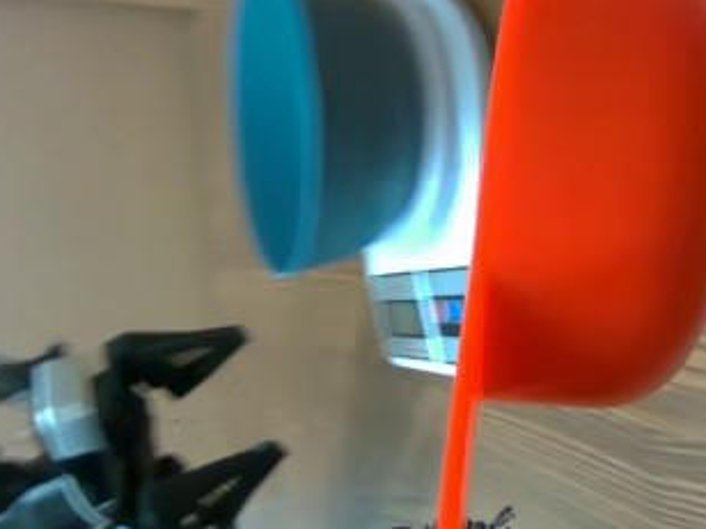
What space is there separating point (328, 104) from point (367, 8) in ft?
0.200

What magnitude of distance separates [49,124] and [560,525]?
0.916 m

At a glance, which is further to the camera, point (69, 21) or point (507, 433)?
point (69, 21)

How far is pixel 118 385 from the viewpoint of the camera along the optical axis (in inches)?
18.64

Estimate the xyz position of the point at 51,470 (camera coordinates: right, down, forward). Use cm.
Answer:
(-17.3, 12.1, 45.8)

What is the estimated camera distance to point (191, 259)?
3.767 ft

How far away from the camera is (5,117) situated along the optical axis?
1037mm

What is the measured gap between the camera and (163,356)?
50.6 centimetres

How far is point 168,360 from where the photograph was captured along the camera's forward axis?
0.510 meters

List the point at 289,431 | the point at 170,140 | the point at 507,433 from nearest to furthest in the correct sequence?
1. the point at 507,433
2. the point at 289,431
3. the point at 170,140

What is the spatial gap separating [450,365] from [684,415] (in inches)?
6.60

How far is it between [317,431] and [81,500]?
0.315 metres

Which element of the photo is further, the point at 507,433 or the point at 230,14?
the point at 230,14

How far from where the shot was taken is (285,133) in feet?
1.579

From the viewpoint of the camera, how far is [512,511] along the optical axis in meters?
0.398

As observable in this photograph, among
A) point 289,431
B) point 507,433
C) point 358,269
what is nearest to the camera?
point 507,433

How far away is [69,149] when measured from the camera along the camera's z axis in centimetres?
107.0

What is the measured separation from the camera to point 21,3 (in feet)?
3.375

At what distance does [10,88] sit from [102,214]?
191mm

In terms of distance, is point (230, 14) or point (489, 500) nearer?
point (489, 500)

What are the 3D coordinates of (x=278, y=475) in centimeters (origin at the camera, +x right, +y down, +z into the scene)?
(-8.6, 25.5, 90.9)

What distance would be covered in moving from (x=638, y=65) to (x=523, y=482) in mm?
329

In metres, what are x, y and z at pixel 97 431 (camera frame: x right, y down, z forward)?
(-0.140, 0.094, 0.436)
